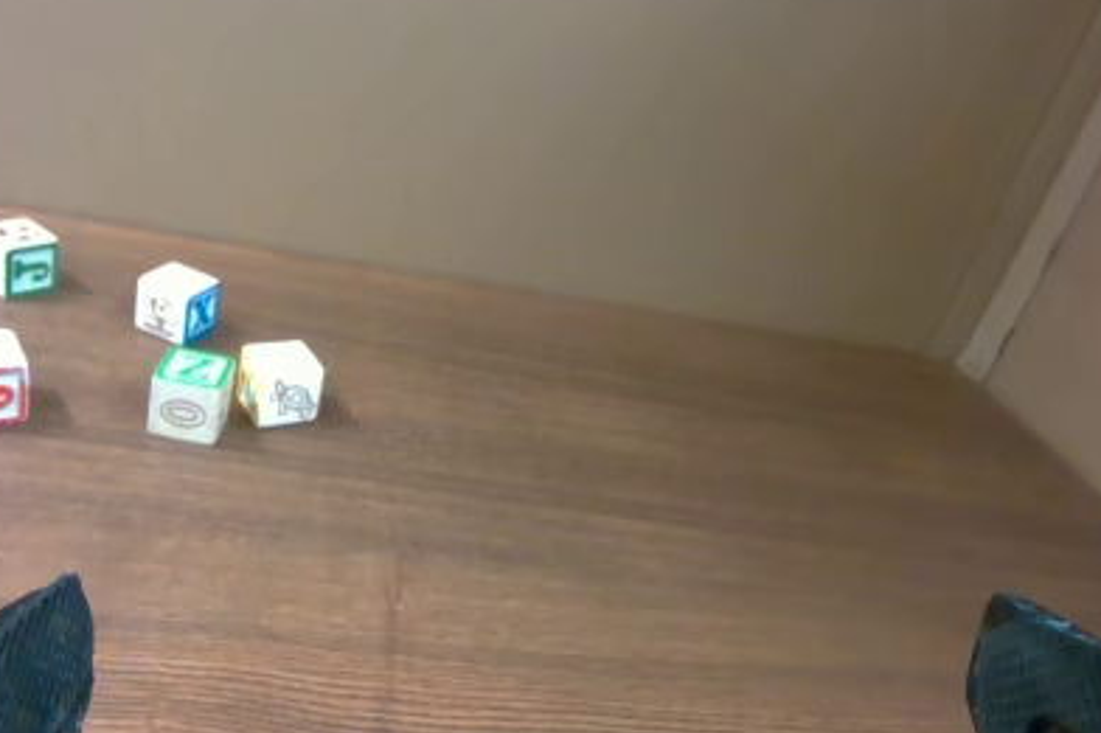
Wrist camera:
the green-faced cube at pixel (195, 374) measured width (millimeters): 34
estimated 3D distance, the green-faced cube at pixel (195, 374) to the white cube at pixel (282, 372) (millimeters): 40
